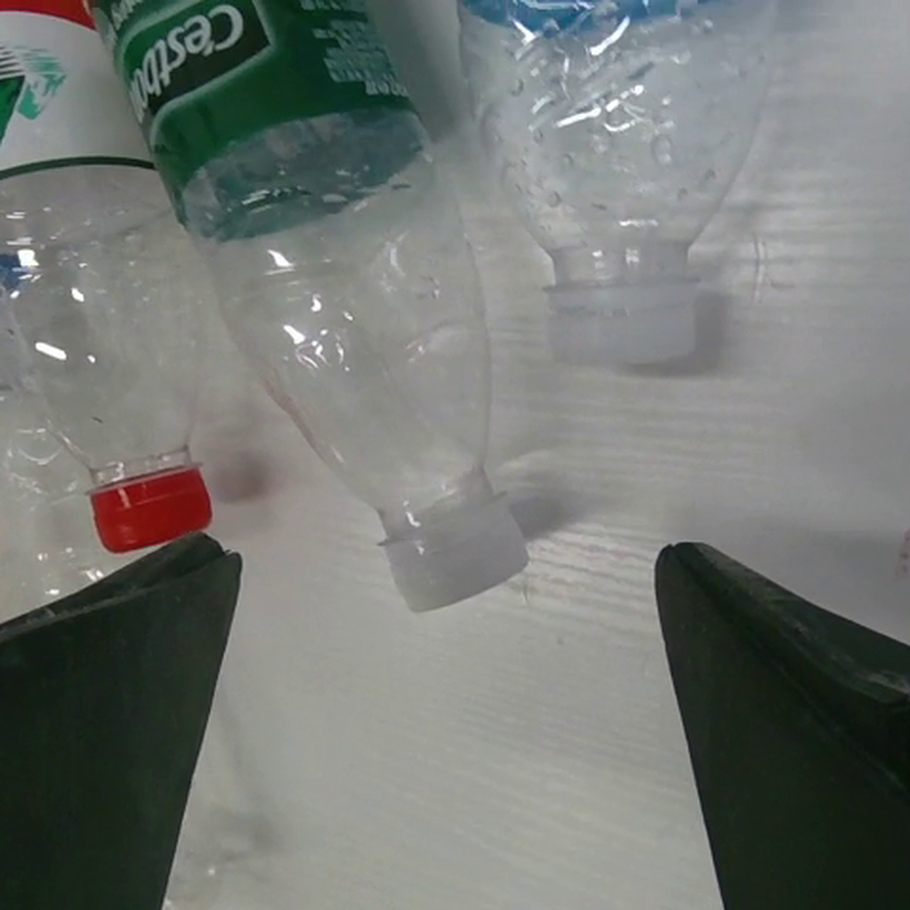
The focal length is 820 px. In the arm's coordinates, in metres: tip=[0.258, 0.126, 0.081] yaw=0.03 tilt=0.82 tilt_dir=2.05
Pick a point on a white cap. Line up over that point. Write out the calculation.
White cap: pixel (454, 558)
Spot straight below the gripper: (567, 482)
Gap right in the image: about -0.014 m
Gap up in the image: about -0.012 m
Image right, in the arm's axes = (cos(yaw), sin(yaw)) = (cos(0.03), sin(0.03)) = (1.000, 0.030)
Image up, in the arm's axes = (-sin(yaw), cos(yaw)) = (-0.030, 1.000)
Move = gap right * image right + gap up * image up = -0.014 * (1.000, 0.030) + (-0.012) * (-0.030, 1.000) = (-0.014, -0.012) m
New position = tip + move = (0.258, 0.126) + (-0.014, -0.012) = (0.244, 0.114) m
Length of the move = sqrt((-0.014)^2 + (-0.012)^2) = 0.018 m
Lined up to begin with (within 0.02 m)? 0.018 < 0.02, so yes
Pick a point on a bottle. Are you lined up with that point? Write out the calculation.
Bottle: pixel (615, 86)
Spot straight below the gripper: (567, 482)
Gap right in the image: about 0.021 m
Gap up in the image: about 0.087 m
Image right, in the arm's axes = (cos(yaw), sin(yaw)) = (cos(0.03), sin(0.03)) = (1.000, 0.030)
Image up, in the arm's axes = (-sin(yaw), cos(yaw)) = (-0.030, 1.000)
Move = gap right * image right + gap up * image up = 0.021 * (1.000, 0.030) + 0.087 * (-0.030, 1.000) = (0.018, 0.088) m
New position = tip + move = (0.258, 0.126) + (0.018, 0.088) = (0.276, 0.214) m
Length of the move = sqrt(0.018^2 + 0.088^2) = 0.090 m
Lined up (within 0.02 m)? 0.090 >= 0.02, so no
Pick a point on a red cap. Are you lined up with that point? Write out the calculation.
Red cap: pixel (152, 510)
Spot straight below the gripper: (567, 482)
Gap right in the image: about -0.108 m
Gap up in the image: about -0.011 m
Image right, in the arm's axes = (cos(yaw), sin(yaw)) = (cos(0.03), sin(0.03)) = (1.000, 0.030)
Image up, in the arm's axes = (-sin(yaw), cos(yaw)) = (-0.030, 1.000)
Move = gap right * image right + gap up * image up = -0.108 * (1.000, 0.030) + (-0.011) * (-0.030, 1.000) = (-0.108, -0.014) m
New position = tip + move = (0.258, 0.126) + (-0.108, -0.014) = (0.150, 0.112) m
Length of the move = sqrt((-0.108)^2 + (-0.014)^2) = 0.109 m
Lined up (within 0.02 m)? 0.109 >= 0.02, so no
